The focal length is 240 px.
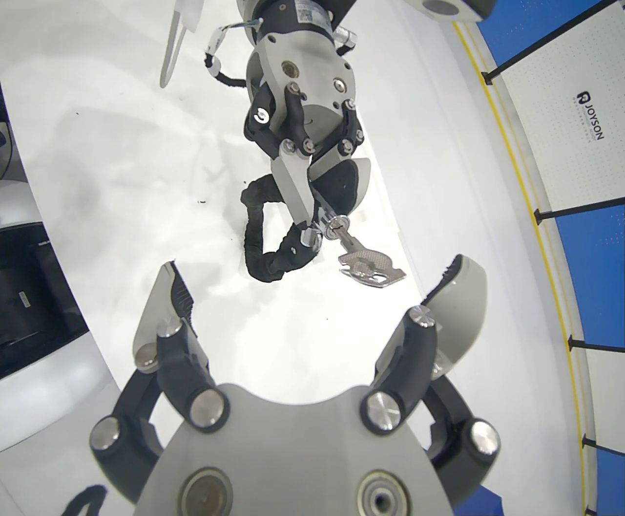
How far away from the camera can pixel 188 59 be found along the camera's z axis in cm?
40.2

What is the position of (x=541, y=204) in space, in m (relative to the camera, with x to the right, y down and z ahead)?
(2.463, -0.462, 2.193)

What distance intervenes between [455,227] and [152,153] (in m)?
1.818

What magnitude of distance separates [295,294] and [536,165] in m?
2.992

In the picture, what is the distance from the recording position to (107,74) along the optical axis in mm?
347

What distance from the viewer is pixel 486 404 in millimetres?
1546

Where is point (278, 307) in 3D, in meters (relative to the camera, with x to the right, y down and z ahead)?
(-0.046, 0.107, 0.429)

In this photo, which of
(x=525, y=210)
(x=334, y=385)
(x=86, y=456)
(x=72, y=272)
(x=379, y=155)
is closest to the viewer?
(x=72, y=272)

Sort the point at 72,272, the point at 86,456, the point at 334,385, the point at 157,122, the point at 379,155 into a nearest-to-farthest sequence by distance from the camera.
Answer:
the point at 72,272 < the point at 157,122 < the point at 334,385 < the point at 86,456 < the point at 379,155

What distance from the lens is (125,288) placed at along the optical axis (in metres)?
0.336

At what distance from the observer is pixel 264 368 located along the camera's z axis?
40.8cm

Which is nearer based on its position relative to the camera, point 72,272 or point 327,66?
point 327,66

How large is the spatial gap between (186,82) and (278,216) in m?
0.283

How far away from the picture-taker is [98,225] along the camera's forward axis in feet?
1.074

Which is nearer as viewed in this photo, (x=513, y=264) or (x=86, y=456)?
(x=86, y=456)

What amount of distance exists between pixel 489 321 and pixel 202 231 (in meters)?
2.098

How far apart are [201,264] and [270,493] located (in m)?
0.373

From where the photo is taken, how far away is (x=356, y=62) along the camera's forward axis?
4.579 feet

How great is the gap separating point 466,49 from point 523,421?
3.335 m

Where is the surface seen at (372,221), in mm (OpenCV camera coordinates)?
(152, -60, 505)

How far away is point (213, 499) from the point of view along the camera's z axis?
0.152ft

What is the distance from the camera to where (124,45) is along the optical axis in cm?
36.0

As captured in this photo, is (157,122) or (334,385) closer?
(157,122)
